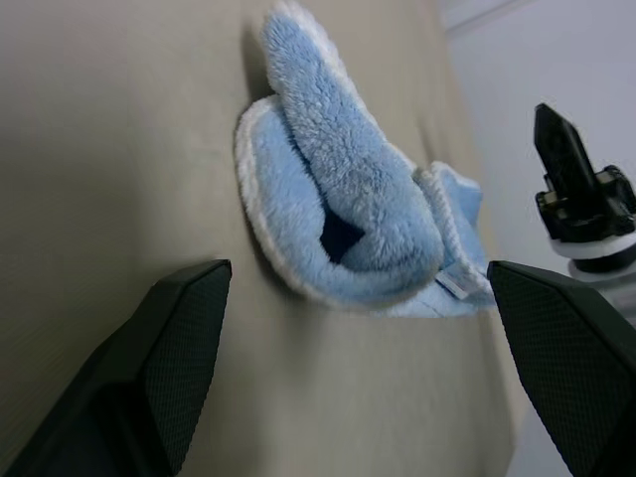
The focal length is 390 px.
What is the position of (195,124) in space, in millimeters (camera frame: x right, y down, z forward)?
(-37, -35, 117)

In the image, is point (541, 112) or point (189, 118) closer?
point (189, 118)

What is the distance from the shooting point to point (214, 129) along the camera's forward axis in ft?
0.407

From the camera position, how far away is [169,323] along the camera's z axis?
0.066 metres

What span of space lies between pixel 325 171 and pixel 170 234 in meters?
0.052

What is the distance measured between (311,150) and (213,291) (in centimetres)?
6.1

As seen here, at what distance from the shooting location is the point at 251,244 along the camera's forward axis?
0.412ft

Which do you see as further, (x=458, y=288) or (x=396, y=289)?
(x=458, y=288)

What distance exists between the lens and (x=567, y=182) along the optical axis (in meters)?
0.274

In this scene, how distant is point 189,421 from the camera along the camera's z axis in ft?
0.245

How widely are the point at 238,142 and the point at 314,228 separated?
0.122 ft

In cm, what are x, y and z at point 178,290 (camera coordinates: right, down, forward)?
(-2.6, 1.0, 7.3)

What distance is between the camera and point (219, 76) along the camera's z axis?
0.133 meters

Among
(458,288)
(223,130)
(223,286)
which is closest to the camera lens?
(223,286)

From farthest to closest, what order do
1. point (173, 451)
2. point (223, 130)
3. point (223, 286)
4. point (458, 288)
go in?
point (458, 288)
point (223, 130)
point (223, 286)
point (173, 451)

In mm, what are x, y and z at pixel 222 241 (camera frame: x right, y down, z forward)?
(-28, 1, 115)

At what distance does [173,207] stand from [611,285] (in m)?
0.324

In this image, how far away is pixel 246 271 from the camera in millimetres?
121

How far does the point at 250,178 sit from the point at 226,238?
0.066 ft

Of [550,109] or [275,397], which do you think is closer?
[275,397]

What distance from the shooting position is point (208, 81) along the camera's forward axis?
12.7cm

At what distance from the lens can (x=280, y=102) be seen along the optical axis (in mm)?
133

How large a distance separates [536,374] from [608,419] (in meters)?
0.020
